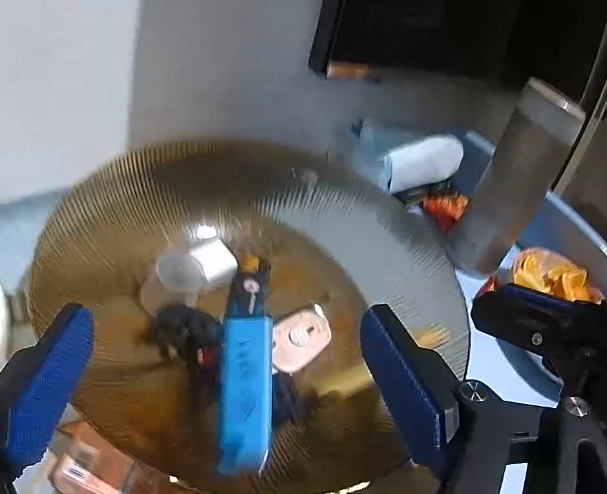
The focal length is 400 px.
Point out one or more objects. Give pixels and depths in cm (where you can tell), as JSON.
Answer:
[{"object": "white charger", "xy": [211, 258], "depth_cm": 27.3}, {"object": "blue box", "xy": [244, 391]}, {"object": "amber ribbed glass plate", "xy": [390, 223]}]

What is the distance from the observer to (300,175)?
337mm

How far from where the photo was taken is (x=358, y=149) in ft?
1.426

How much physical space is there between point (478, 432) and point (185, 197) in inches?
11.08

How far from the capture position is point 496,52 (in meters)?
0.353

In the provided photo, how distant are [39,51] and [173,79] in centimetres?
11.2

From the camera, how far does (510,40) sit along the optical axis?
35.7cm

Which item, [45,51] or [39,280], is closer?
[39,280]

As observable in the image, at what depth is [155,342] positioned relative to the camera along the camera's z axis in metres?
0.239

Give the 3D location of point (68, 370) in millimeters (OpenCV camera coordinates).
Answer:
(-59, 34, 87)

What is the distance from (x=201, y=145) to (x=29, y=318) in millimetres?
185

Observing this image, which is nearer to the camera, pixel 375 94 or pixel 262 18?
pixel 262 18

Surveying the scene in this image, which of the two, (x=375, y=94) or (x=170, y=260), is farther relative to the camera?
(x=375, y=94)

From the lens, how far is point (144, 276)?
27.0cm

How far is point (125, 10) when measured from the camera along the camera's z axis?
221mm

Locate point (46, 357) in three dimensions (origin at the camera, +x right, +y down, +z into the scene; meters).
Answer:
(-0.059, 0.028, 0.077)

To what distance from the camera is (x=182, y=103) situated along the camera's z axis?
1.008ft

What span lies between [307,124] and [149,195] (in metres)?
0.201
